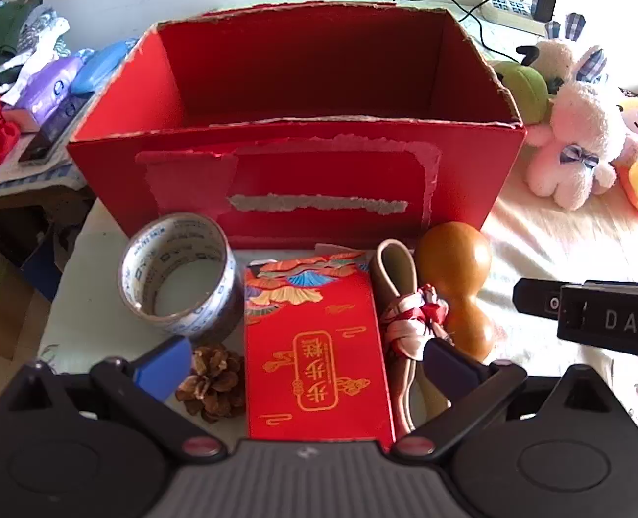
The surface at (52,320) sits 26.7 cm from the camera.
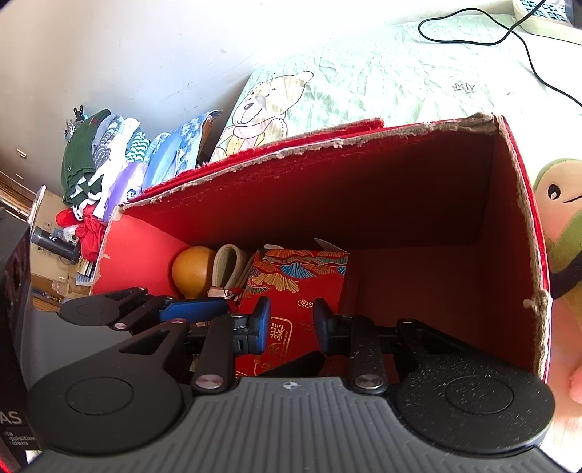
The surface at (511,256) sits 8.1 cm from the camera.
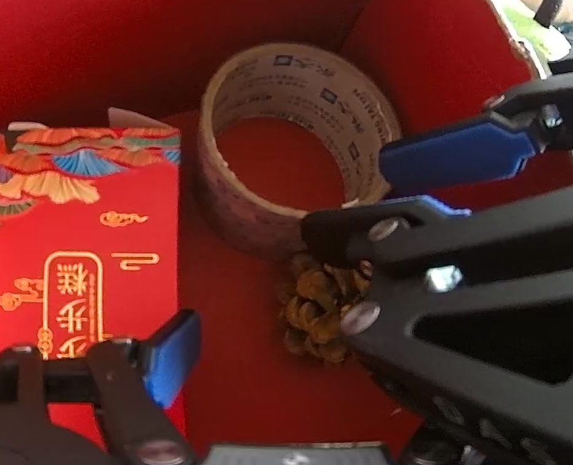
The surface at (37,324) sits 14.3 cm from the camera.
